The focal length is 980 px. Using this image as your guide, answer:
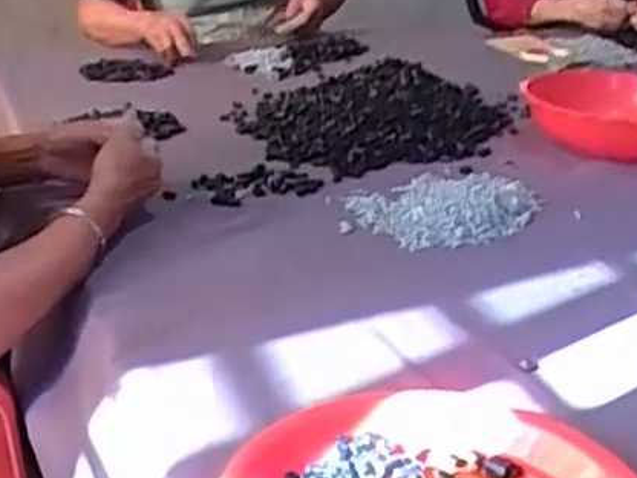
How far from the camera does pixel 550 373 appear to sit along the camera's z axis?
0.790m

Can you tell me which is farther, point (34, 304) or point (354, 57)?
point (354, 57)

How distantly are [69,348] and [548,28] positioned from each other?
146.8 centimetres

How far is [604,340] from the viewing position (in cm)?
83.3

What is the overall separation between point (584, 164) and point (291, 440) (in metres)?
0.698

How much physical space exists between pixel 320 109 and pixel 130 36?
0.791 meters

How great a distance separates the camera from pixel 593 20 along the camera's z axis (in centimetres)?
206.6

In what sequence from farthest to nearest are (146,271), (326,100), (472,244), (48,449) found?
(326,100), (472,244), (146,271), (48,449)

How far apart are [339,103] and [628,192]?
1.344 feet

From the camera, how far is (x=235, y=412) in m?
0.756

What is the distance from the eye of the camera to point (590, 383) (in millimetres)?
782

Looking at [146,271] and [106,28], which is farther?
[106,28]

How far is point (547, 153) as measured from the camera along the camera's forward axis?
127.0cm

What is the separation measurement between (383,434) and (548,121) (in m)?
0.725

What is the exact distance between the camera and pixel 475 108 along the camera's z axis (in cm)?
141.2

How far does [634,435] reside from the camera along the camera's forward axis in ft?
2.273

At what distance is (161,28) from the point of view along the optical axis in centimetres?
181.4

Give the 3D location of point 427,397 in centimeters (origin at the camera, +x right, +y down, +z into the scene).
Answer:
(7.7, 11.1, 69.4)

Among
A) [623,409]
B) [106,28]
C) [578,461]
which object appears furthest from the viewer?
[106,28]

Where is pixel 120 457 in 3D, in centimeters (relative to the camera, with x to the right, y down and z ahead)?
(-15.5, 17.0, 76.1)

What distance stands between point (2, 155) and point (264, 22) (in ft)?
3.331

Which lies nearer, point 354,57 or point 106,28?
point 354,57

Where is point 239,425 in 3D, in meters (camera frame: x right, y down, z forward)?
(-0.060, 0.142, 0.747)
